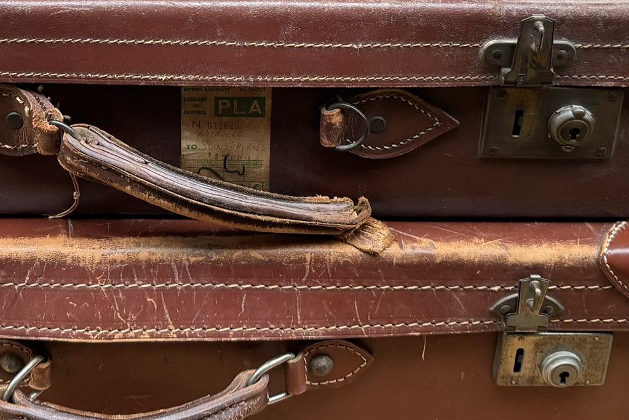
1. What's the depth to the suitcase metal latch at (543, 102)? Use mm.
About 844 mm.
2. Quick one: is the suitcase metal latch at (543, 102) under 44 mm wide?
No.
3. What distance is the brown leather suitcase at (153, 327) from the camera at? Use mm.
About 839 mm.
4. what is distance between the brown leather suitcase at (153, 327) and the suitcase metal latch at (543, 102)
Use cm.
About 22.8 cm.
